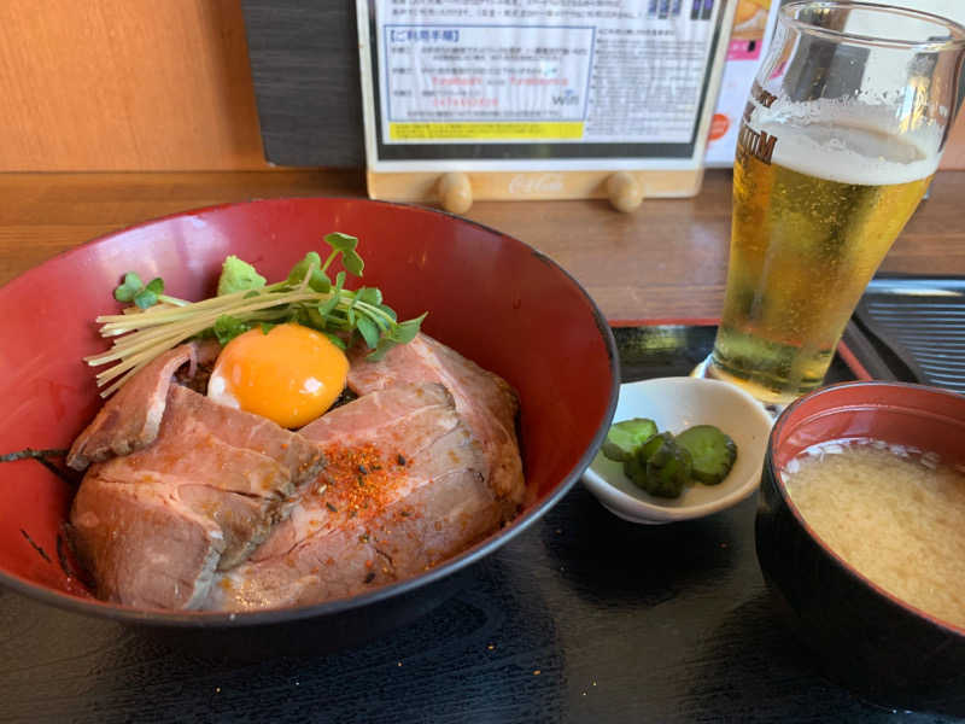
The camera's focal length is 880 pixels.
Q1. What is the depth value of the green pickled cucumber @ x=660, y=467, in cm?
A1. The distance from the camera to the green pickled cucumber @ x=660, y=467 is 30.8 cm.

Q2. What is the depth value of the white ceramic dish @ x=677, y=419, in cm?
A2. The distance from the camera to the white ceramic dish @ x=677, y=419 is 35.3 cm.

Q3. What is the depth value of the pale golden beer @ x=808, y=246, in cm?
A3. The distance from the camera to the pale golden beer @ x=808, y=246 is 33.1 cm.

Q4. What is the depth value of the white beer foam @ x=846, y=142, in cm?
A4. The distance from the camera to the white beer foam @ x=846, y=142 is 31.7 cm.

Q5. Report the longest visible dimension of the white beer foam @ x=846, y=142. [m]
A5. Physically, the white beer foam @ x=846, y=142 is about 0.068 m in length.

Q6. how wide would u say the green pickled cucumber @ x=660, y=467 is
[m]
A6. From the image, the width of the green pickled cucumber @ x=660, y=467 is estimated at 0.023 m.

